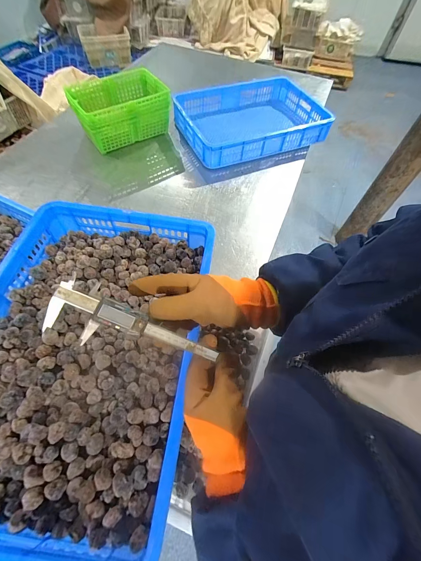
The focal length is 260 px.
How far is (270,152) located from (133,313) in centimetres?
98.1

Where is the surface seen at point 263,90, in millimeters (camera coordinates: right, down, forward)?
(246, -885, 1212)

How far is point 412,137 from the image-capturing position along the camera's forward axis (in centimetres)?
118.9

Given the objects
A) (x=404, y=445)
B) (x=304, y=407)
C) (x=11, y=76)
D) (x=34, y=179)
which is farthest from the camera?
(x=11, y=76)

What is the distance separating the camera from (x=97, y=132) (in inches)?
37.23

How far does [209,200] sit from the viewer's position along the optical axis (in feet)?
2.971

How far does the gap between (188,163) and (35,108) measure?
4.029ft

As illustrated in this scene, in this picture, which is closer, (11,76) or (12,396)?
(12,396)

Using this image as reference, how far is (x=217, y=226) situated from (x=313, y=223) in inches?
47.97

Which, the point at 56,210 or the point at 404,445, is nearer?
the point at 404,445

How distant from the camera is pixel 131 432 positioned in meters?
0.414

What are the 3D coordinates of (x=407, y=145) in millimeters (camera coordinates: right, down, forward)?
(921, -632, 1217)

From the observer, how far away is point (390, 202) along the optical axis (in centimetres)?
142.6

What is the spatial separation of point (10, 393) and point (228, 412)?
37.5 cm

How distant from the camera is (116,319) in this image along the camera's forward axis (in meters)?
0.303

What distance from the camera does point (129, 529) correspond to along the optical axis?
0.363 m

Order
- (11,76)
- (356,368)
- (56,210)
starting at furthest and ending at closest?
1. (11,76)
2. (56,210)
3. (356,368)

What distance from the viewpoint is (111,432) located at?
0.427 m

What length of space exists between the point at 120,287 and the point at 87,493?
0.359 m

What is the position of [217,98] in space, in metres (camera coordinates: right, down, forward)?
(0.030, -0.807, 1.152)

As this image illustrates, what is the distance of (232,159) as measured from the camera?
1.000 metres

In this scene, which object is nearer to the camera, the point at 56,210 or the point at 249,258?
the point at 56,210

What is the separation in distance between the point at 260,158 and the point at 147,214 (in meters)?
0.663
